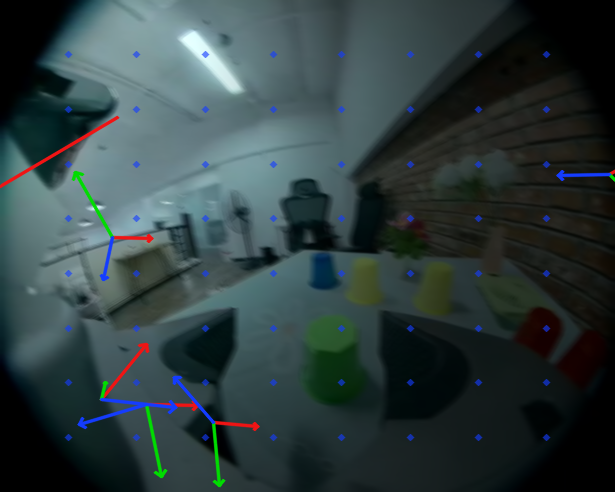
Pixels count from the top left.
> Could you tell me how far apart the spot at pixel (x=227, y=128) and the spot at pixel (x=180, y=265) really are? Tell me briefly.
I'd say 3.21 meters.
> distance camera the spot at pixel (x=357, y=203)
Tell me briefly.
That's 1.48 meters.
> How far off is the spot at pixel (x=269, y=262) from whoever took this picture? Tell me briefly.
Roughly 2.68 meters from the viewpoint.
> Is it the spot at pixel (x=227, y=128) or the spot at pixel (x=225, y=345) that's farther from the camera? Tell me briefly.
Probably the spot at pixel (x=227, y=128).
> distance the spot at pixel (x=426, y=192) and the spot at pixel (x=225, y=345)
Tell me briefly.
My estimate is 1.03 meters.
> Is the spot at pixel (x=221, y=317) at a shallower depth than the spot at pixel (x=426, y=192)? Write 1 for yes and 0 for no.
1
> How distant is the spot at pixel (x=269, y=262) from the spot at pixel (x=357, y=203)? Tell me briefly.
I get 1.91 meters.
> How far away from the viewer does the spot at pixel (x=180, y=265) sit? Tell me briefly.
Roughly 2.69 meters.
